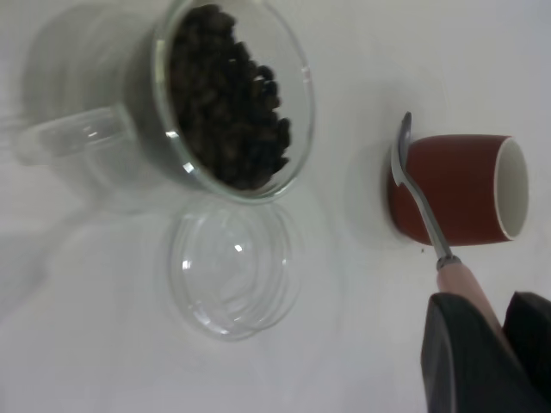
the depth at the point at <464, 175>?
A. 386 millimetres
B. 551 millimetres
A
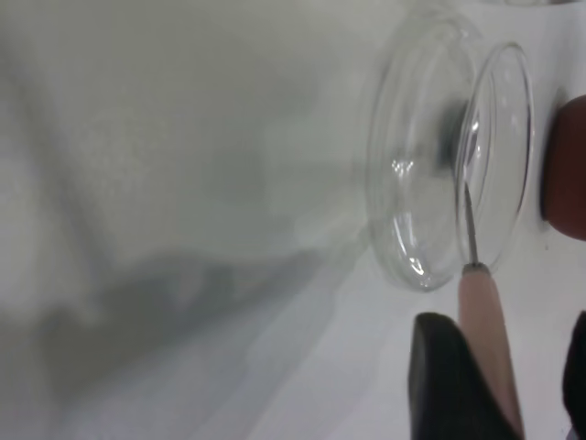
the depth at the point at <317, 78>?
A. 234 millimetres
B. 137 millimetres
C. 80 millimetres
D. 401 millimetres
B
